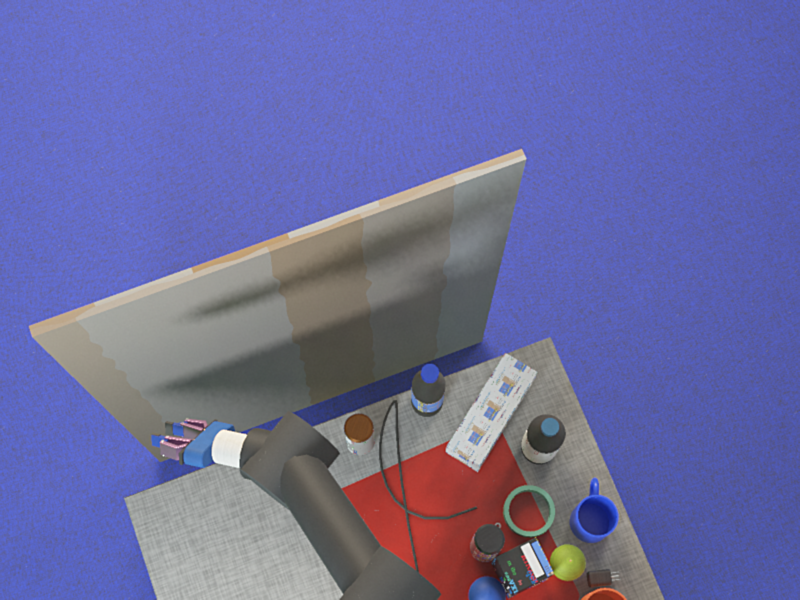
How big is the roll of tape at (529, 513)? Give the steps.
Actual size ≈ 9.3 cm
Endpoints: (517, 488), (540, 534)
Size in the image = √((540 − 517)² + (534 − 488)²) = 51 px
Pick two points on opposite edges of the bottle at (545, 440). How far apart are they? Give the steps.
Actual size ≈ 6.4 cm
Endpoints: (526, 431), (559, 447)
Size in the image = √((559 − 526)² + (447 − 431)²) = 37 px
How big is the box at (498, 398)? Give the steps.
Actual size ≈ 21.3 cm
Endpoints: (461, 460), (521, 362)
Size in the image = √((521 − 461)² + (460 − 362)²) = 115 px
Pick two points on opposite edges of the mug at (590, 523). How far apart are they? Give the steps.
Actual size ≈ 8.8 cm
Endpoints: (581, 540), (606, 498)
Size in the image = √((606 − 581)² + (540 − 498)²) = 49 px
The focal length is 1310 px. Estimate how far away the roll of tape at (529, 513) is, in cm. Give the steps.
Distance = focal length × actual size / size in the image = 1310 × 9.3 / 51 = 238.9 cm
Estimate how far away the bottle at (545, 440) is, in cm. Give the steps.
Distance = focal length × actual size / size in the image = 1310 × 6.4 / 37 = 226.6 cm
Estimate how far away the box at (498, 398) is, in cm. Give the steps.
Distance = focal length × actual size / size in the image = 1310 × 21.3 / 115 = 242.6 cm
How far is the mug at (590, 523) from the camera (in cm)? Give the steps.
Distance = focal length × actual size / size in the image = 1310 × 8.8 / 49 = 235.3 cm
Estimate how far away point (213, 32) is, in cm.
361.4
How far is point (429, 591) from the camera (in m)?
1.81
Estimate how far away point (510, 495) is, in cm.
237.4
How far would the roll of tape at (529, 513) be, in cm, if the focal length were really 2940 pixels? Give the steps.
Distance = focal length × actual size / size in the image = 2940 × 9.3 / 51 = 536.1 cm
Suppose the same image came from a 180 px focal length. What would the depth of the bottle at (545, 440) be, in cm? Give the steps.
Distance = focal length × actual size / size in the image = 180 × 6.4 / 37 = 31.1 cm
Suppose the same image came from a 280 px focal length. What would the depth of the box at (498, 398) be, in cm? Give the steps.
Distance = focal length × actual size / size in the image = 280 × 21.3 / 115 = 51.9 cm
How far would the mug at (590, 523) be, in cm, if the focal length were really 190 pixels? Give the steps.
Distance = focal length × actual size / size in the image = 190 × 8.8 / 49 = 34.1 cm
